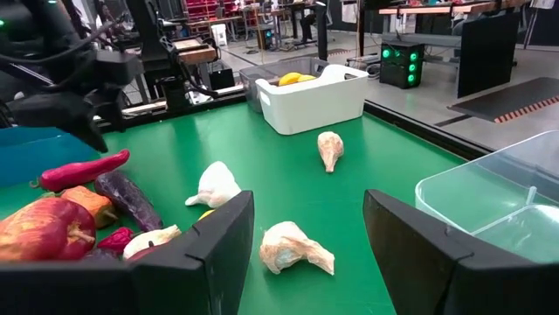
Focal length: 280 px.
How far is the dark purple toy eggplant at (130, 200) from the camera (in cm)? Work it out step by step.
Real size ≈ 3.2 cm
Edges: (122, 211), (140, 190)
Apparent size = √((140 − 122)² + (211 − 190)²) = 28 px
Distance = focal length × real size / apparent size = 280 × 3.2 / 28 = 32.0 cm
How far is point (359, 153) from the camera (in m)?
0.442
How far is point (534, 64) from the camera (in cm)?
349.7
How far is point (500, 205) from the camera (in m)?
0.283
